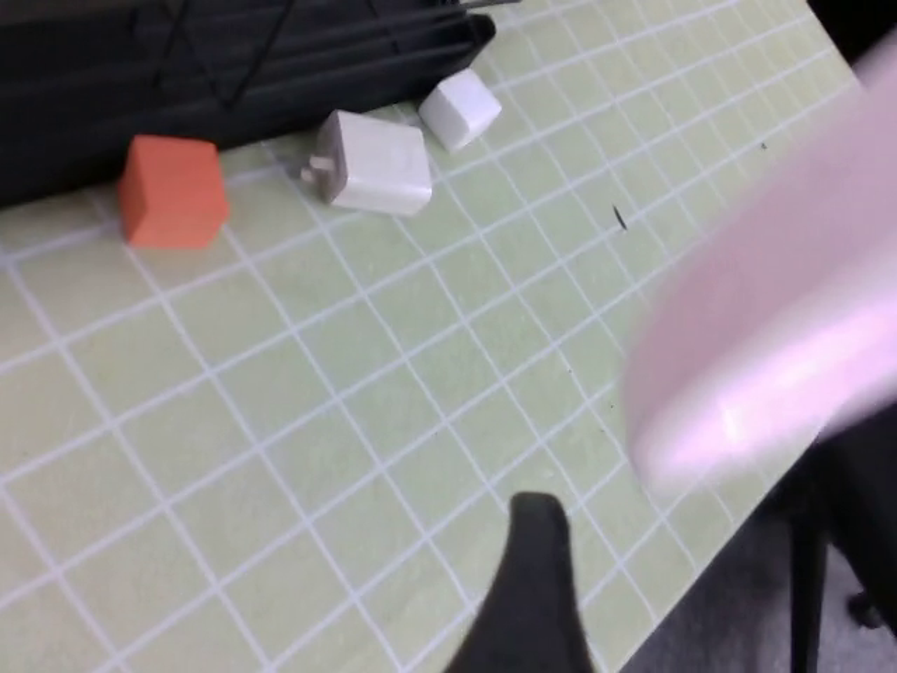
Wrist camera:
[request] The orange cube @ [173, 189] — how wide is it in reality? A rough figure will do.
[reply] 2 inches
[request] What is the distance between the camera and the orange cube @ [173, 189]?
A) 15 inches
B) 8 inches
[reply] A) 15 inches
